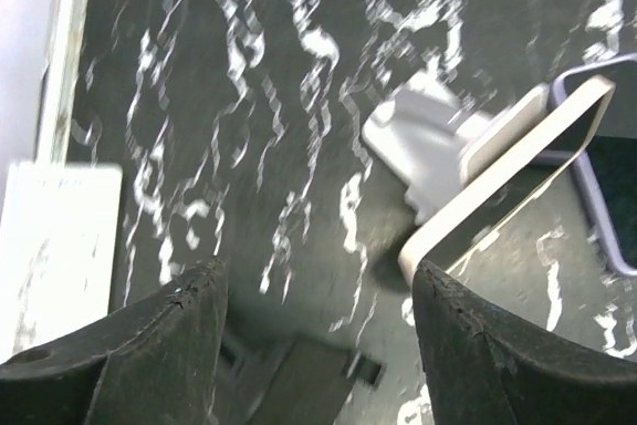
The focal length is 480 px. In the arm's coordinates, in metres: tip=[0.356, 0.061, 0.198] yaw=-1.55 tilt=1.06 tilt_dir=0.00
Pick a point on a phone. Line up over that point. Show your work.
Phone: at (635, 170)
Spot straight below the gripper: (312, 287)
Offset right in the picture ≈ 0.226 m
Offset up in the picture ≈ 0.079 m
Picture right, in the arm's axes = (cos(yaw), sin(yaw)) = (cos(-1.55), sin(-1.55)) = (0.021, -1.000)
Picture up, in the arm's axes = (-sin(yaw), cos(yaw)) = (1.000, 0.021)
Move = offset right · picture right + offset up · picture up = 0.226 · (0.021, -1.000) + 0.079 · (1.000, 0.021) = (0.084, -0.224) m
New position = tip + move = (0.356, 0.061) + (0.084, -0.224) = (0.440, -0.163) m
Length of the move = √(0.084² + (-0.224)²) = 0.239 m
Lined up already (within 0.02 m)? 0.239 ≥ 0.02, so no
